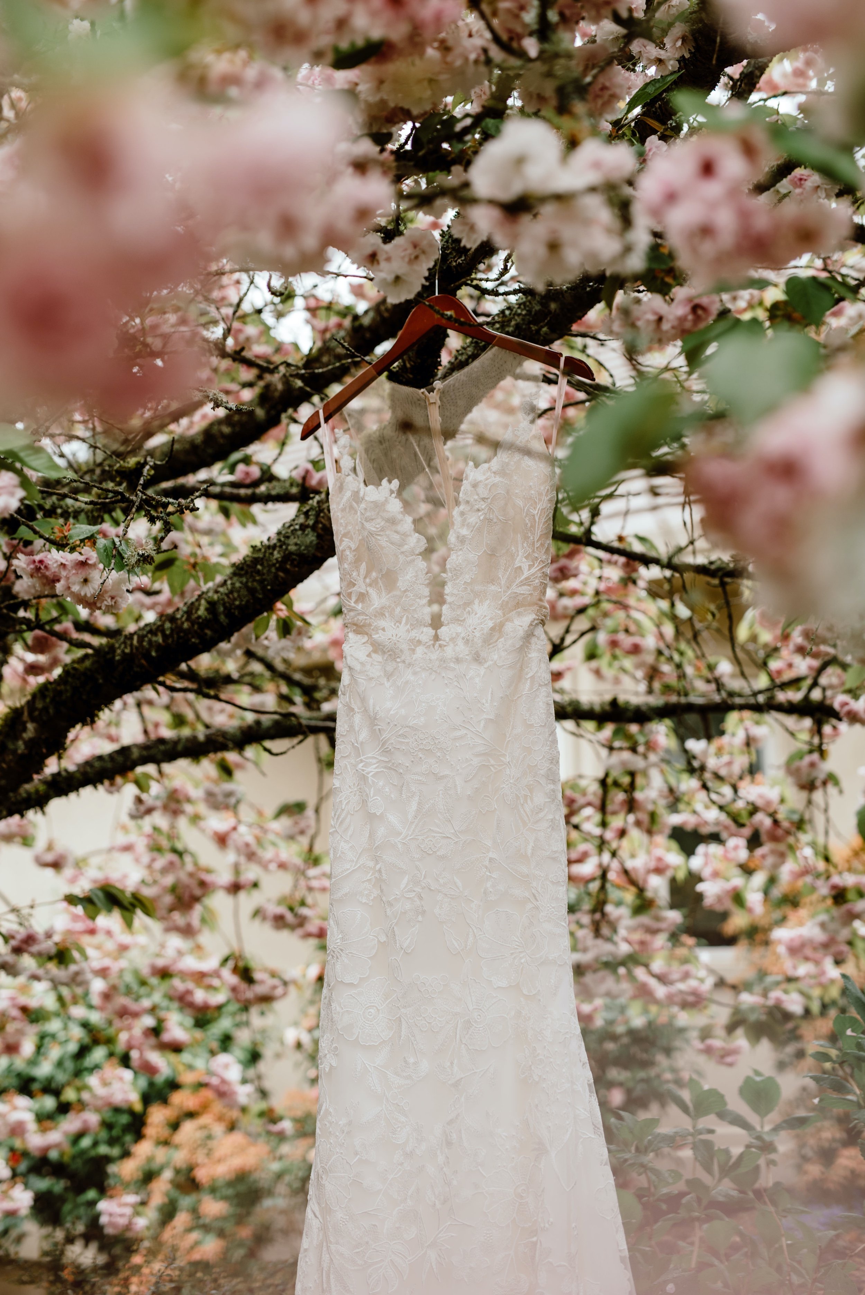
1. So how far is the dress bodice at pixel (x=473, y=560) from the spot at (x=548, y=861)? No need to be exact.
Straight line: 0.4m.
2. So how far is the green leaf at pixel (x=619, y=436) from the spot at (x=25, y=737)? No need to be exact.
Straight line: 1.4m.
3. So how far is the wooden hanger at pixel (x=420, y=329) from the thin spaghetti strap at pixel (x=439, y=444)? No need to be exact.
Straight line: 0.2m.
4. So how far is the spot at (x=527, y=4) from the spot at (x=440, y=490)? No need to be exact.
Straight line: 0.8m.
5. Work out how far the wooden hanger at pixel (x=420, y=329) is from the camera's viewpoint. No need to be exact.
That's 1.4m.
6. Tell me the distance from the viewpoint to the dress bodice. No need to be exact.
The depth is 1.5m.
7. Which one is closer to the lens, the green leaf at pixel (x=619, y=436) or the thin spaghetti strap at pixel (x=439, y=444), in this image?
The green leaf, I think.
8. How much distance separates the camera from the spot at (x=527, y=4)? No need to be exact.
Depth: 0.8m.
